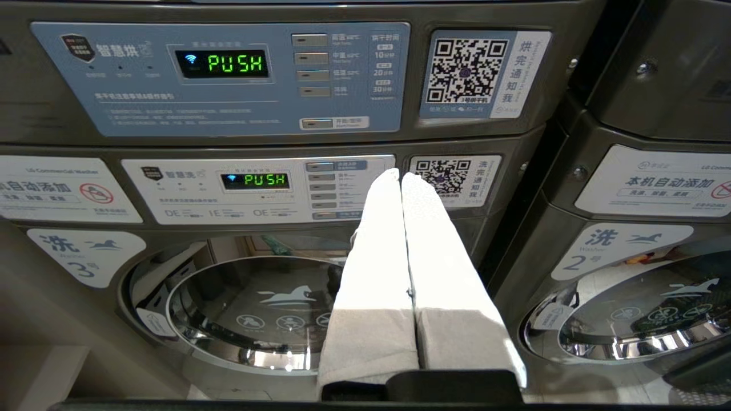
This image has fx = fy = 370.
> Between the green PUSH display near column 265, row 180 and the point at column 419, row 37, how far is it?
212 mm
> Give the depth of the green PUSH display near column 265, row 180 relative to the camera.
408 mm
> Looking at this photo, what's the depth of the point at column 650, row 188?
450 mm
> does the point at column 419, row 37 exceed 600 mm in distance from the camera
Nope
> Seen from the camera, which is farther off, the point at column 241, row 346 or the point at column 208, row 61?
The point at column 241, row 346
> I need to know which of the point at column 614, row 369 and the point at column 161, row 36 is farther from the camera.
The point at column 614, row 369
